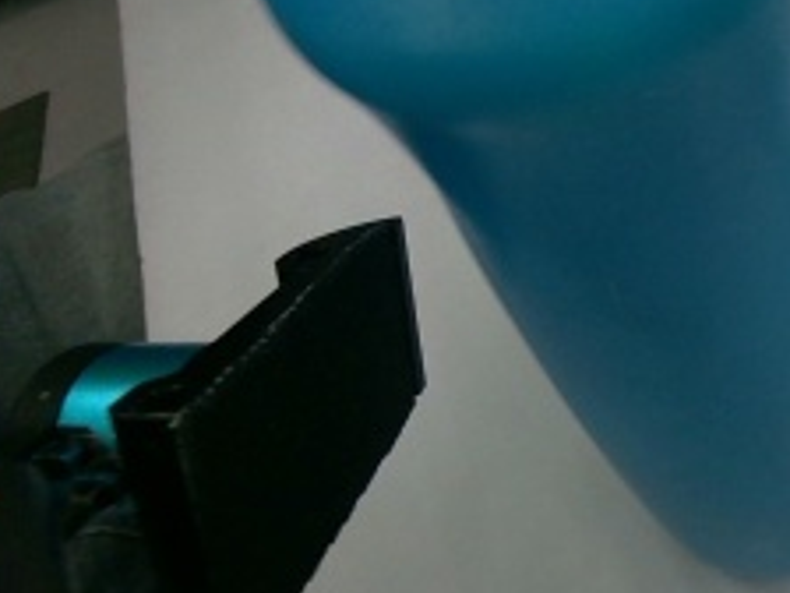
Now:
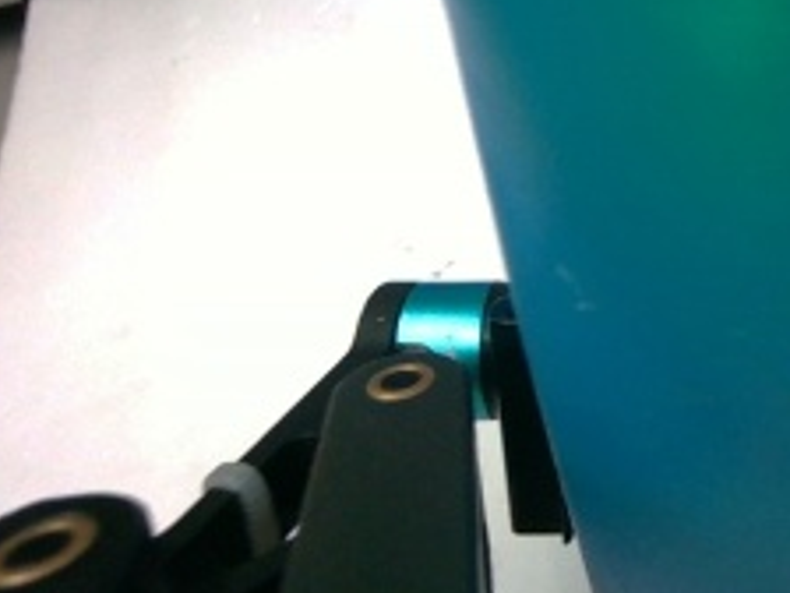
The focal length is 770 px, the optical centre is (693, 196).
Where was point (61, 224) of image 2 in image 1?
[197, 171]
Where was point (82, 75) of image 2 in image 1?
[181, 37]
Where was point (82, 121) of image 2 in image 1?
[191, 79]
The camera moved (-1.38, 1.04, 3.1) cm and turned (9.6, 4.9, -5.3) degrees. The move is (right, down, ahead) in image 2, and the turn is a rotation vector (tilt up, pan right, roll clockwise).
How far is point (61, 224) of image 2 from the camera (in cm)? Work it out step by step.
In image 1: (197, 171)
Lens distortion: small
Without the rotation = (197, 171) rotated by (-9.6, -4.9, 5.3) degrees = (95, 251)
Parallax in x = 95 - 61 = 34 px
Pixels from centre = 95 - 693 = -598 px
Depth = (focal length * move right - pixels from centre * move ahead) / parallax = (770 * (-1.38) - (-598) * 3.1) / 34 = (-1062.6 - (-1853.8)) / 34 = 791.2 / 34 = 23.3 cm
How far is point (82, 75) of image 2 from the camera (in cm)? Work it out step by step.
In image 1: (181, 37)
Lens distortion: small
Without the rotation = (181, 37) rotated by (-9.6, -4.9, 5.3) degrees = (107, 111)
Parallax in y = 111 - 75 = 36 px
Pixels from centre = 111 - 196 = -85 px
Depth = (focal length * move down - pixels from centre * move ahead) / parallax = (770 * 1.04 - (-85) * 3.1) / 36 = (800.8 - (-263.5)) / 36 = 1064.3 / 36 = 29.6 cm
